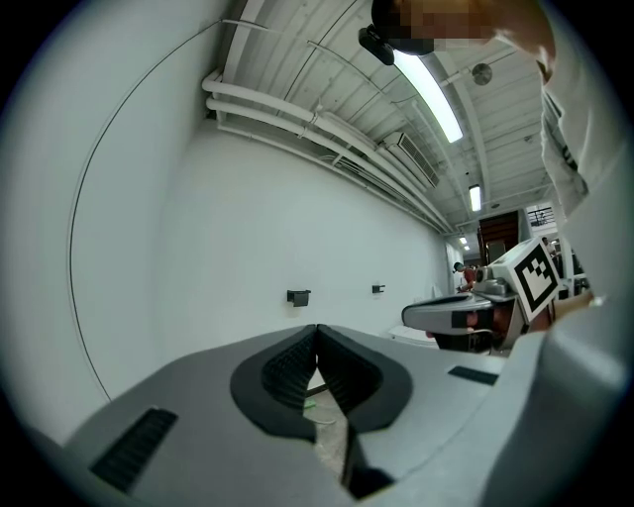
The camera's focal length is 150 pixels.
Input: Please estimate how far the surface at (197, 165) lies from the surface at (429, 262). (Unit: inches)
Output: ~164.0 inches
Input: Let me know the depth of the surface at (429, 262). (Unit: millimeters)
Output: ~2899 millimeters
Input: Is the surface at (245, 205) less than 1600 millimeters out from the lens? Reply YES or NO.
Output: YES
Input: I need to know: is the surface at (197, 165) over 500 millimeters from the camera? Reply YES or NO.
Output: YES
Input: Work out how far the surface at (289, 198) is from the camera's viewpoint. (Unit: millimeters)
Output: ~1367 millimeters
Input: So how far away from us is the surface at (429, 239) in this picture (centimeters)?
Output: ~310.8 centimeters
